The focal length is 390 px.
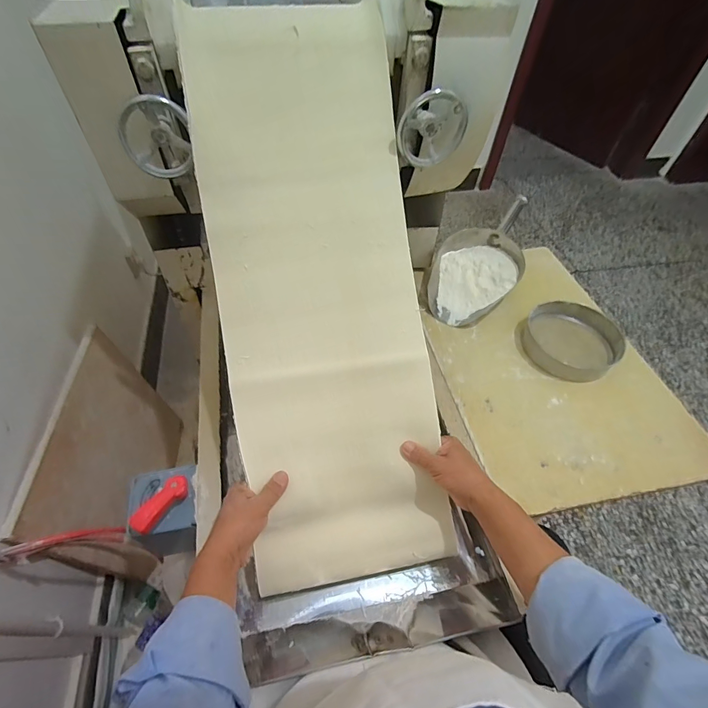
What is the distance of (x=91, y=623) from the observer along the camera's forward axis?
29.82 inches

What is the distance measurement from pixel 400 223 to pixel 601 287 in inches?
64.95

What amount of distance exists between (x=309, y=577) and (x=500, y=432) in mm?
375

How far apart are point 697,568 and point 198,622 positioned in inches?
53.92

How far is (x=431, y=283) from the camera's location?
0.818 m

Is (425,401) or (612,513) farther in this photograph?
(612,513)

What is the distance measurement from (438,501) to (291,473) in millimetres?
207

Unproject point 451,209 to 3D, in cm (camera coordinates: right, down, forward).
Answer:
(52.0, -77.3, 214.0)

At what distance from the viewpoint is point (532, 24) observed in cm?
177.9

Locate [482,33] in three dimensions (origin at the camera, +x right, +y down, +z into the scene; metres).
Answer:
(0.160, -0.401, 0.511)

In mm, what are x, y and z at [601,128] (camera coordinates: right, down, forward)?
(1384, -1259, 2282)

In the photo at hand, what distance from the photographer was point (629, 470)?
0.606m

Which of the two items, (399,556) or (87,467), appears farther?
(87,467)

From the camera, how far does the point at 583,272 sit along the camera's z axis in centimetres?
187.0

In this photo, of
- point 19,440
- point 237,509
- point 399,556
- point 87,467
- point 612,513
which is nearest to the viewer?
point 237,509

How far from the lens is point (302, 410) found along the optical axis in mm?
507

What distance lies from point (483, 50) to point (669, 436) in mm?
649

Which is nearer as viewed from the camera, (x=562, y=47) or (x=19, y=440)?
(x=19, y=440)

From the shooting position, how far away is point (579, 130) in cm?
235.1

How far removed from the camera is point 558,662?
1.108 ft

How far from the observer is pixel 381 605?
0.507 meters

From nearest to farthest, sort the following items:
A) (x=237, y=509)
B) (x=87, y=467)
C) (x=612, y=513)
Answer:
(x=237, y=509), (x=87, y=467), (x=612, y=513)

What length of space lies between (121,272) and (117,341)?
0.235m
